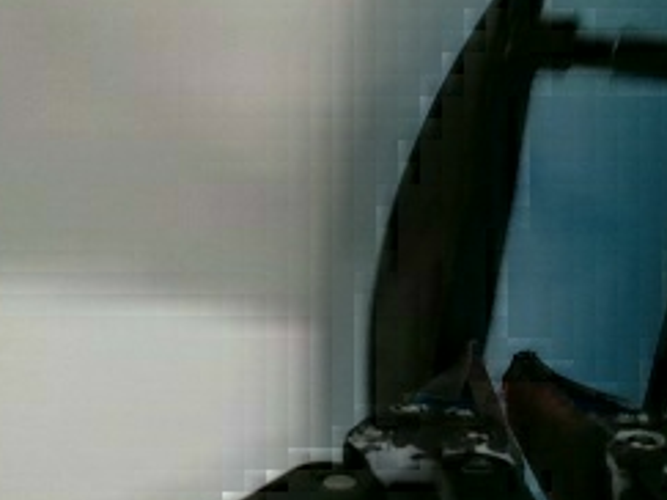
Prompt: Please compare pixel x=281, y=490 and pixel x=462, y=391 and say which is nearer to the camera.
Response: pixel x=281, y=490

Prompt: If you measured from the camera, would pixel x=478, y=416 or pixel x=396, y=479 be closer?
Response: pixel x=396, y=479

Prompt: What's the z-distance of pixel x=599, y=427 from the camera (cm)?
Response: 13.3 cm

